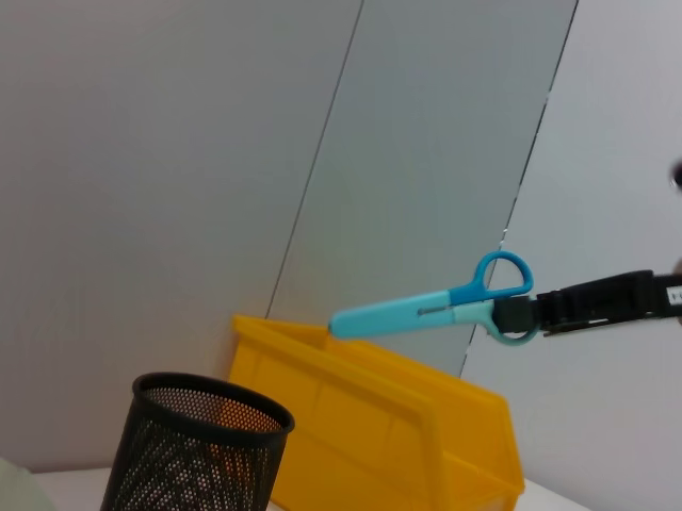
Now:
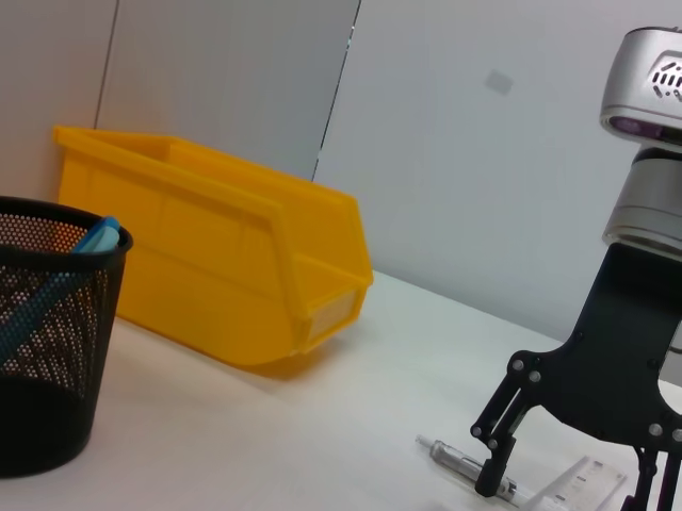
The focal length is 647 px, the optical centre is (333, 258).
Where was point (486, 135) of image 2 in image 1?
[650, 343]
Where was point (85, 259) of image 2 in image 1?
[250, 436]
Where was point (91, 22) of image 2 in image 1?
[275, 230]
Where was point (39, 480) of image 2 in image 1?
out of view
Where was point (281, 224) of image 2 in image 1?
[430, 418]
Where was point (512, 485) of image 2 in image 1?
out of view
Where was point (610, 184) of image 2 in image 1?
out of view
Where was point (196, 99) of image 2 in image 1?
[355, 295]
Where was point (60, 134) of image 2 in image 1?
[237, 322]
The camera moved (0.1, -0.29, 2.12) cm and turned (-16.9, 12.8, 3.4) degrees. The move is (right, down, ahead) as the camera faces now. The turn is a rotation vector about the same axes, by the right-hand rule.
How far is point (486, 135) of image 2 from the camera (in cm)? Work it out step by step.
Same point in image 1: (650, 343)
Lens distortion: small
Corrected for the turn = (650, 343) rotated by (16.9, -12.8, -3.4) degrees = (486, 137)
Disparity in y = 137 - 135 = 2 px, too small to triangulate
Depth by eye: about 79.1 cm
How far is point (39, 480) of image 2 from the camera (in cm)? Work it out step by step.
Same point in image 1: out of view, so can't triangulate
Depth by eye: about 28.9 cm
